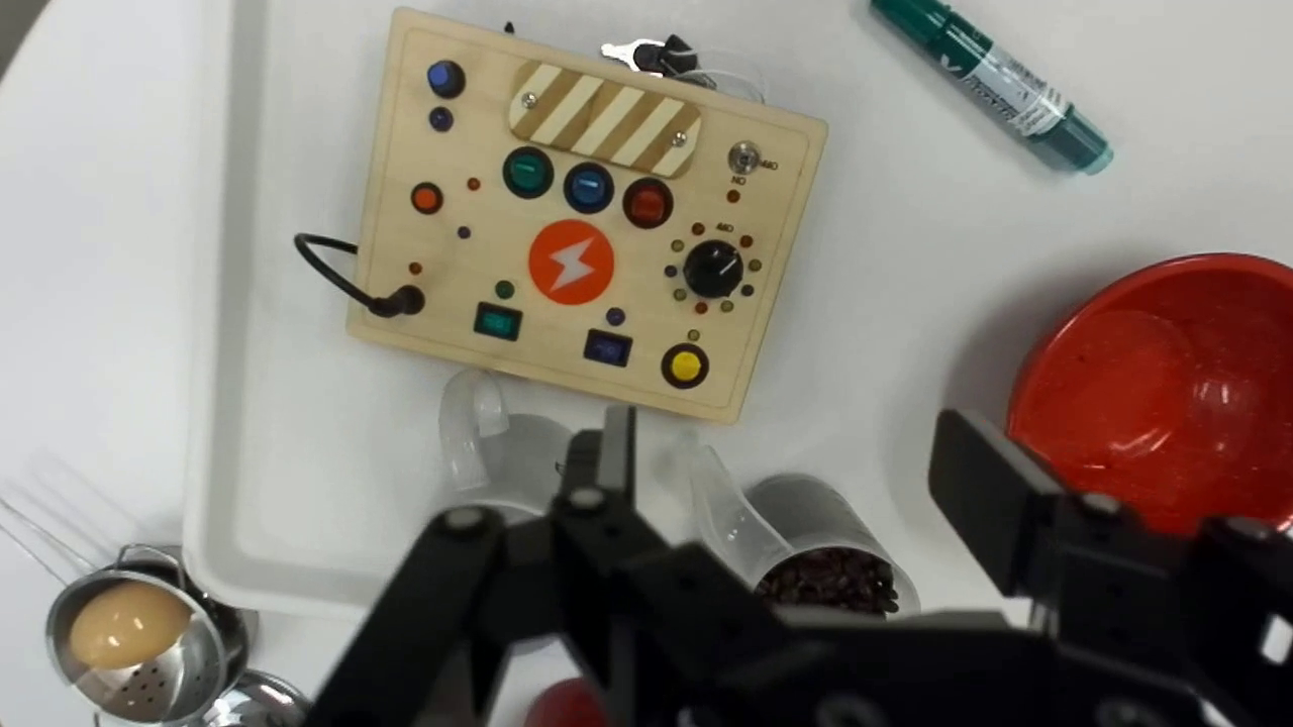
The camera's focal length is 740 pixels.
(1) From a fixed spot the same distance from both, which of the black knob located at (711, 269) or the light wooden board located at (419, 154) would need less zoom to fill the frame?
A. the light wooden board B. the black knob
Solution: A
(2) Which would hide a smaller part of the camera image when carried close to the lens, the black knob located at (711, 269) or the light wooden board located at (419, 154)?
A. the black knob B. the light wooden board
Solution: A
